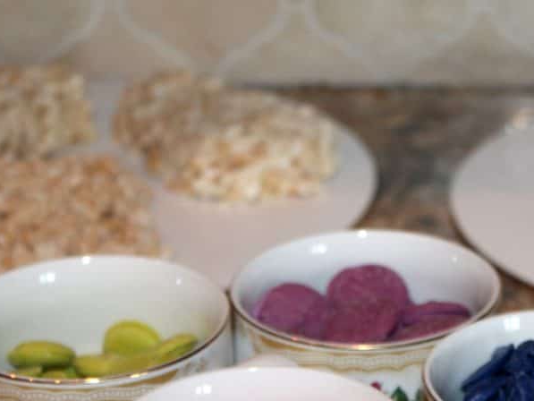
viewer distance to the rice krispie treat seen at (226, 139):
79.5 cm.
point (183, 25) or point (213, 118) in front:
Point (213, 118).
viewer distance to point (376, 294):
62.2 cm.
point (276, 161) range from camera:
79.4 cm.
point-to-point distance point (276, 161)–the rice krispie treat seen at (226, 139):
2.3 cm.
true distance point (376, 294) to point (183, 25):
37.6 cm.
